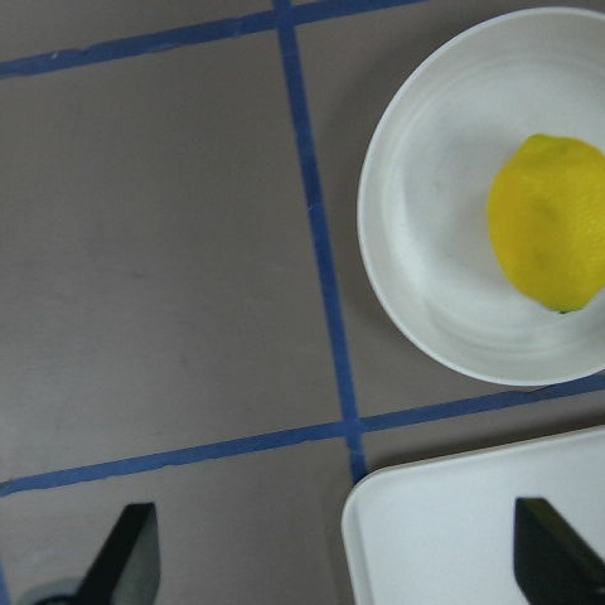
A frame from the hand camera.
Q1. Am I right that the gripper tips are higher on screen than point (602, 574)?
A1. yes

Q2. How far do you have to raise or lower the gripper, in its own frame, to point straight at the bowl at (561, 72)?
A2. up by 6.5 inches

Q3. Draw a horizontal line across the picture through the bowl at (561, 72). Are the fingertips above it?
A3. no

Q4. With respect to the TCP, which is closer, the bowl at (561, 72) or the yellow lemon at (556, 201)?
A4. the yellow lemon

